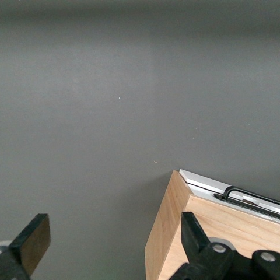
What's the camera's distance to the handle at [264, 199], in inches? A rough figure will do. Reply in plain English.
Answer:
From the viewpoint of this photo, the handle at [264, 199] is 19 in away.
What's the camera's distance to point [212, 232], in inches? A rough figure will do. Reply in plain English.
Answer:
From the viewpoint of this photo, point [212, 232] is 17 in away.
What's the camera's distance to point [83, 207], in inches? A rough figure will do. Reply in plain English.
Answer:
From the viewpoint of this photo, point [83, 207] is 26 in away.
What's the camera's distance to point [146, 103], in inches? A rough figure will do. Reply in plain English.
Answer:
From the viewpoint of this photo, point [146, 103] is 25 in away.
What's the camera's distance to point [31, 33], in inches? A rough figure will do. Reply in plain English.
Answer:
From the viewpoint of this photo, point [31, 33] is 24 in away.
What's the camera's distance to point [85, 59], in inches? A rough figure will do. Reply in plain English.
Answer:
From the viewpoint of this photo, point [85, 59] is 24 in away.
